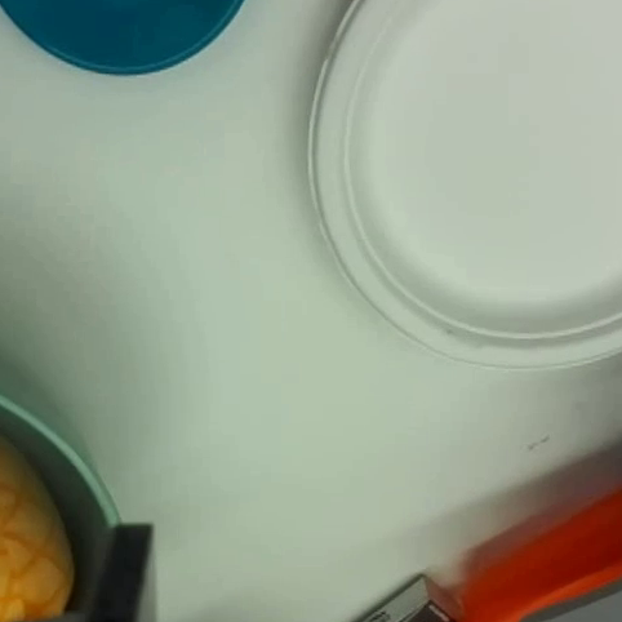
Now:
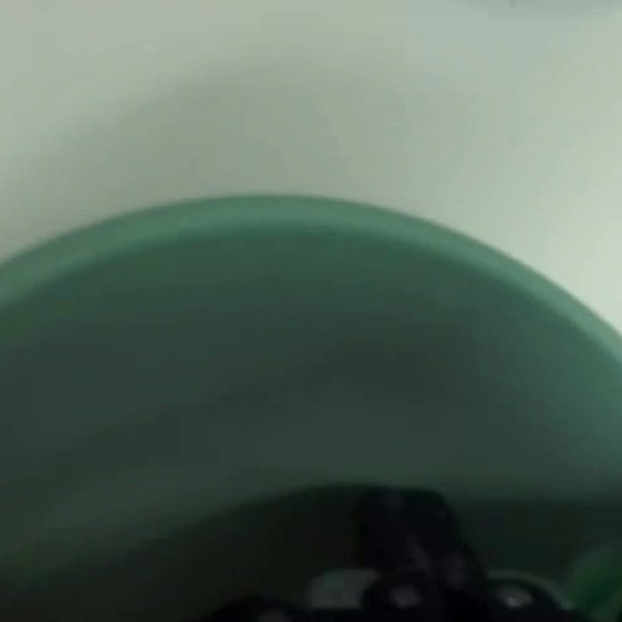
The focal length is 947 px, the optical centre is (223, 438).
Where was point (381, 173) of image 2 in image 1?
[66, 179]
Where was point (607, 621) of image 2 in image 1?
on the gripper
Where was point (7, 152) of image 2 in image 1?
out of view
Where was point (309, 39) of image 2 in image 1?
[18, 115]
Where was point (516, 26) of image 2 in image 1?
[123, 99]
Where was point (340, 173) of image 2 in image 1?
[46, 181]
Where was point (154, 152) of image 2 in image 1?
out of view
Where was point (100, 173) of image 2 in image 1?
out of view
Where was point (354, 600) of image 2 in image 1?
on the gripper
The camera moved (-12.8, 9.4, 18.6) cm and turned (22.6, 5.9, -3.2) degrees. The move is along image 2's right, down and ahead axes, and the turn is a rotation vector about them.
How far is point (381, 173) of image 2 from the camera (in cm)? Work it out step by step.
In image 1: (66, 179)
Lens distortion: small
With the camera's turn undone = (66, 179) rotated by (-22.6, -5.9, 3.2) degrees = (-27, 547)
Disparity in x = -27 − 381 = -408 px
Pixels from centre = -27 − 223 = -250 px
Depth = (focal length × move right − pixels from centre × move ahead) / disparity = (947 × (-12.8) − (-250) × 18.6) / (-408) = (-12121.6 − (-4650)) / (-408) = -7471.6 / (-408) = 18.3 cm
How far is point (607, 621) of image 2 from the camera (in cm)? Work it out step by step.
In image 1: it moves with the camera, so can't triangulate
Depth ≈ 14.6 cm
